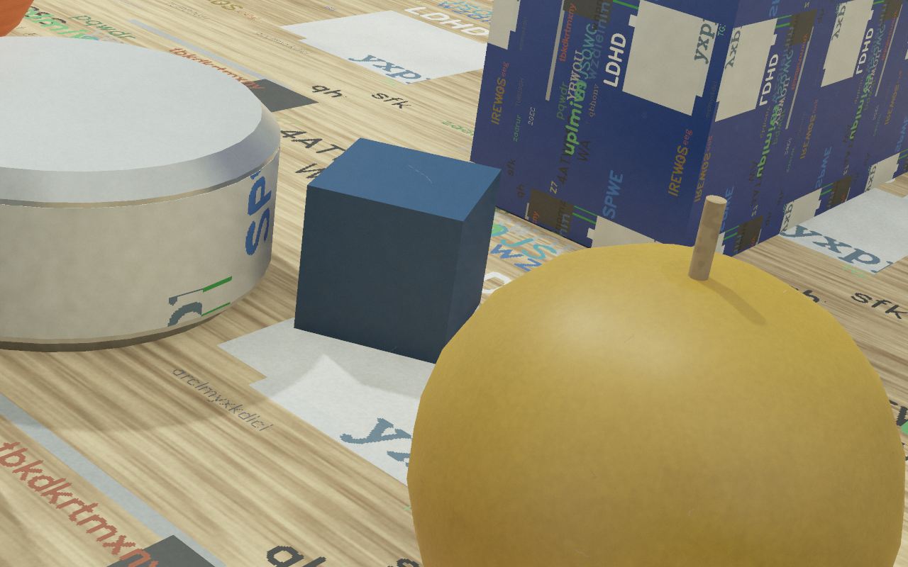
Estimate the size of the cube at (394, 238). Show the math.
Real size: about 4.2 cm
Edge pixels: (370, 347), (414, 150)
Size in pixels = sqrt((414 - 370)^2 + (347 - 150)^2) = 202 px
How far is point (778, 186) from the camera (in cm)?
32.2
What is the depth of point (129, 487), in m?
0.204
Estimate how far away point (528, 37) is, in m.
0.306
